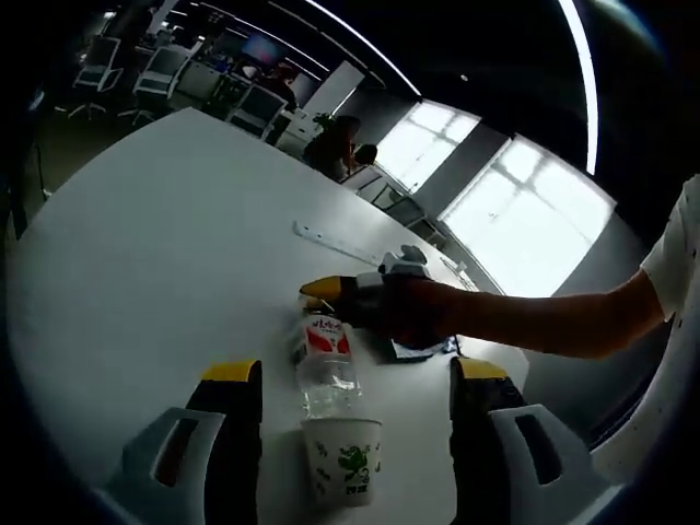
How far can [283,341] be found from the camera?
0.245m

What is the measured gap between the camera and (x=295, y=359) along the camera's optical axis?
9.20 inches

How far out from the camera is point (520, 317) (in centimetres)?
23.7

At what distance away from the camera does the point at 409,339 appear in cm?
29.1

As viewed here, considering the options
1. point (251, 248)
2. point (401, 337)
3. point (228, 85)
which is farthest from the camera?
point (228, 85)

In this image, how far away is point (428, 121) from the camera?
3563mm

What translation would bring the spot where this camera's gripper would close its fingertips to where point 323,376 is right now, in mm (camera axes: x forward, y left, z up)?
(68, 28, -57)

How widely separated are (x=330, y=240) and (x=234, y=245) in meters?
0.269

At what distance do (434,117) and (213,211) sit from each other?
14.463 feet

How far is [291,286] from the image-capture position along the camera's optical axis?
32.8cm

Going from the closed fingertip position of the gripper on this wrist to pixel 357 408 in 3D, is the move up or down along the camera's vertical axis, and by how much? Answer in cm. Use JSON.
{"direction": "down", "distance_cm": 8.2}

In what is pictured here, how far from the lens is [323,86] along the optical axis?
14.189ft

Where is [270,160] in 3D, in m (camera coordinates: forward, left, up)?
(0.687, 0.287, 0.338)

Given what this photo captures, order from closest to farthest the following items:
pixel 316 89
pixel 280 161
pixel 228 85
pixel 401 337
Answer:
1. pixel 401 337
2. pixel 280 161
3. pixel 228 85
4. pixel 316 89

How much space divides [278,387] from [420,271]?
0.241 m

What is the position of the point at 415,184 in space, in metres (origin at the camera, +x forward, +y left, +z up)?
(3.408, -0.934, 1.202)

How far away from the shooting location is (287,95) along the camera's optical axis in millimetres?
1837

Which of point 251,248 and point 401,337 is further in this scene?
point 251,248

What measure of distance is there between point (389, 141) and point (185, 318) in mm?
4700

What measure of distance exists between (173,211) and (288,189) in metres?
0.381

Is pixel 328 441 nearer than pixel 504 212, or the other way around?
pixel 328 441

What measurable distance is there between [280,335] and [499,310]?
0.274 metres

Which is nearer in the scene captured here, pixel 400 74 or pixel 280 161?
pixel 280 161

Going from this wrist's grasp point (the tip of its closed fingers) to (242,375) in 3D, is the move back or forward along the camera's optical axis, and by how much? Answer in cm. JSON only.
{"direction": "back", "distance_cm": 4.2}

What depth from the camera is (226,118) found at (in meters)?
1.700

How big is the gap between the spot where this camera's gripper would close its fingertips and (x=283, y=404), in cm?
12.5

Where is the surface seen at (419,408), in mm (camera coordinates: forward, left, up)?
(295, -99, -231)
